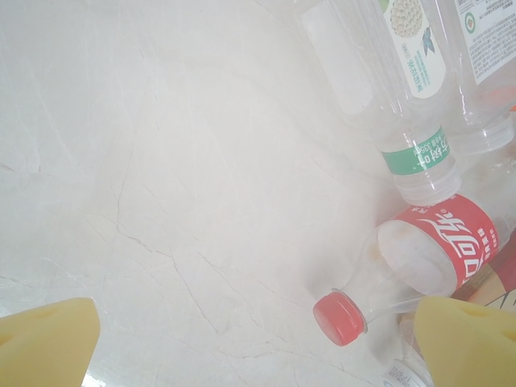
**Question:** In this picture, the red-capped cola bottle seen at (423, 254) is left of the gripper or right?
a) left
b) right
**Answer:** b)

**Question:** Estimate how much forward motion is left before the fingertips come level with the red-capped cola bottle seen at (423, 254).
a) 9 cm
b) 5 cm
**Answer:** a)

